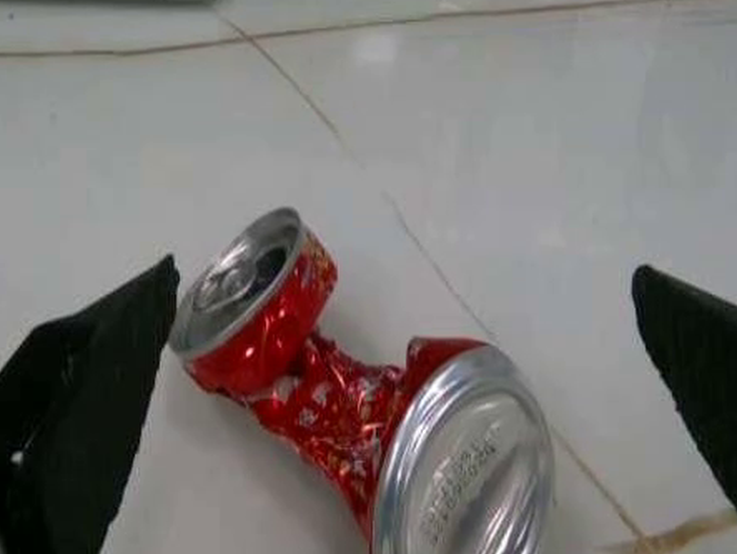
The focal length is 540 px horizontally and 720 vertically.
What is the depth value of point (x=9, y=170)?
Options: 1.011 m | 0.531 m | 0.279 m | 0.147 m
0.279 m

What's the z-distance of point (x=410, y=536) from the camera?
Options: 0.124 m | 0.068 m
0.124 m

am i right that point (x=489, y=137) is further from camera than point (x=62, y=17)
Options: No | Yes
No

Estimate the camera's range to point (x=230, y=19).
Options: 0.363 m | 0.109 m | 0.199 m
0.363 m

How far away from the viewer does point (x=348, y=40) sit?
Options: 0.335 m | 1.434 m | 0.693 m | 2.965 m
0.335 m

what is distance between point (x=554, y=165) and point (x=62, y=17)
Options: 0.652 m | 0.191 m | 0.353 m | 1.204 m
0.353 m

